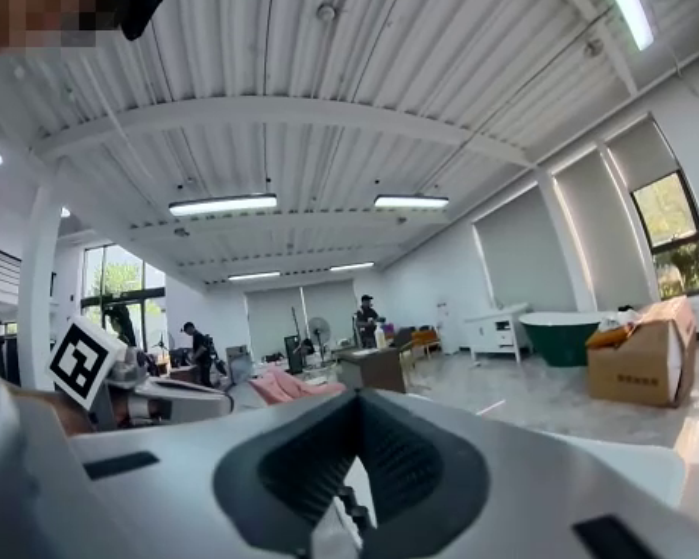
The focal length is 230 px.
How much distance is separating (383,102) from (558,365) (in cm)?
366.0

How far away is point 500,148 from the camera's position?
2.344 metres

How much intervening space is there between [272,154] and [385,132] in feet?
3.954

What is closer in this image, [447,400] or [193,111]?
[193,111]

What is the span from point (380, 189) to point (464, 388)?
3.024 metres

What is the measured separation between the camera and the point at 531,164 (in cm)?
254.6

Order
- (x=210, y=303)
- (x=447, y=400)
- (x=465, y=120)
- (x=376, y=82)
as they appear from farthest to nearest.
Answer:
(x=210, y=303)
(x=447, y=400)
(x=465, y=120)
(x=376, y=82)

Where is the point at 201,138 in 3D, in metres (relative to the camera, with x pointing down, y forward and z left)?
(-1.298, 1.735, 1.398)

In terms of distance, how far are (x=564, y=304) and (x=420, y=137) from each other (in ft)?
10.269

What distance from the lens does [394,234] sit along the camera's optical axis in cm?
508.4

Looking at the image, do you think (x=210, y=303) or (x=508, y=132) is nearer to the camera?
(x=508, y=132)

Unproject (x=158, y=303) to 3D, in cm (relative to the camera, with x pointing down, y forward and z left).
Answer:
(67.6, 546.0, 540.2)

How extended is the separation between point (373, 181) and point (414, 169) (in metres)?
0.586

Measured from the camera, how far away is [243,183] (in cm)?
252.3

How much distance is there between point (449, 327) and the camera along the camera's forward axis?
4.770 meters

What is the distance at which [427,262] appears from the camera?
5.486 meters

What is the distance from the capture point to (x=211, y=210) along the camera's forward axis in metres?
2.321

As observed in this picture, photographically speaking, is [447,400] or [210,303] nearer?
[447,400]

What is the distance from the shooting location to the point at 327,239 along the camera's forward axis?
4.704 metres

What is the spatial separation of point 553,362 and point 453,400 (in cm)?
146.7

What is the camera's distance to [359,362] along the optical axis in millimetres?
2330

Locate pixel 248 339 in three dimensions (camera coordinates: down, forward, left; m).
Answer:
(1.571, 5.667, 2.655)

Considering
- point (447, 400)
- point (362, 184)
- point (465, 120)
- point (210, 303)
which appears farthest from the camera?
point (210, 303)
